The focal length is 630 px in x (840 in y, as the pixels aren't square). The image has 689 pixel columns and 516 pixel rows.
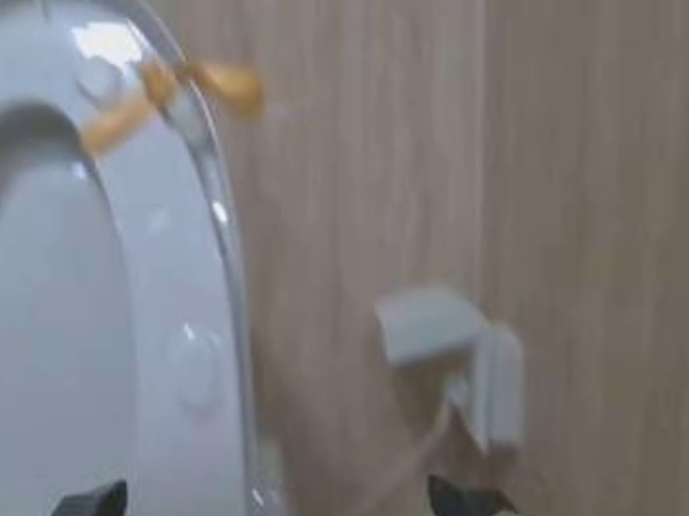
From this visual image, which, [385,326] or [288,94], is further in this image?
[288,94]

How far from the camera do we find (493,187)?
2.640ft

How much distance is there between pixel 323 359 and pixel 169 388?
0.387 metres

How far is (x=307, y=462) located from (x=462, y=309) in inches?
10.68

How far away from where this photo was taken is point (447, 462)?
85.8 cm

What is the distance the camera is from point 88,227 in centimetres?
52.6

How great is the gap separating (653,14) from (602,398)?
9.17 inches

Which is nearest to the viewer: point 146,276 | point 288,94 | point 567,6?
point 146,276

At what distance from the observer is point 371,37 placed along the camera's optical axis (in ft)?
2.667

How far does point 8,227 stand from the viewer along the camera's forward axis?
1.707 feet

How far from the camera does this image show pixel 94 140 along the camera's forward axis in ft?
1.613

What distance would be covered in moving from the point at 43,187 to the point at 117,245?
77mm

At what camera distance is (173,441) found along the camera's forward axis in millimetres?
461

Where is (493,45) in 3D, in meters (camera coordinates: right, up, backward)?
(0.175, 0.192, -0.806)

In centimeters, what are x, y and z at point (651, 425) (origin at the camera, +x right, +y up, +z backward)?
(22.5, -9.5, -50.0)

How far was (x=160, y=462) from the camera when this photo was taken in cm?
46.0

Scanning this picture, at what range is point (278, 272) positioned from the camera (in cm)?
82.1

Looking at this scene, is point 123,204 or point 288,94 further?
point 288,94

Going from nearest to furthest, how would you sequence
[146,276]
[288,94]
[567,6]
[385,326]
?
[146,276], [567,6], [385,326], [288,94]

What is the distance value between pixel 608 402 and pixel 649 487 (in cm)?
6.9

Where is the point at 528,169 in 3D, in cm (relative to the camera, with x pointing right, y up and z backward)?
(19.2, 7.0, -71.0)

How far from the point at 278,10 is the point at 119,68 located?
1.075 feet

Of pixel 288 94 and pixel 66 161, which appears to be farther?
pixel 288 94
